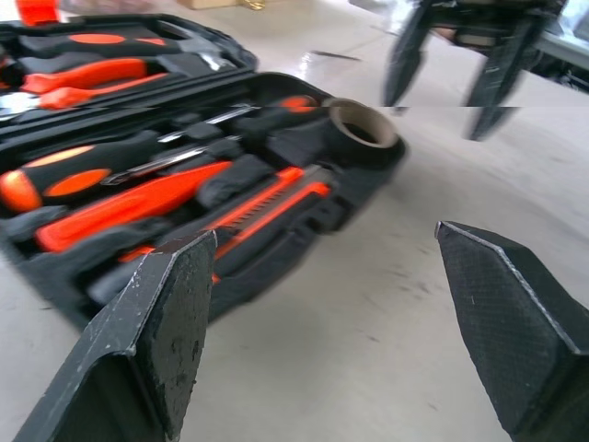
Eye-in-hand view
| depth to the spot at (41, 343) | 14 centimeters. |
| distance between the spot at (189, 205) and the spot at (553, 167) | 37 centimeters. |
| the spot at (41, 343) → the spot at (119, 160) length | 10 centimeters. |
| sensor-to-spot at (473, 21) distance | 22 centimeters. |
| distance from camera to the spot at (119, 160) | 20 centimeters. |
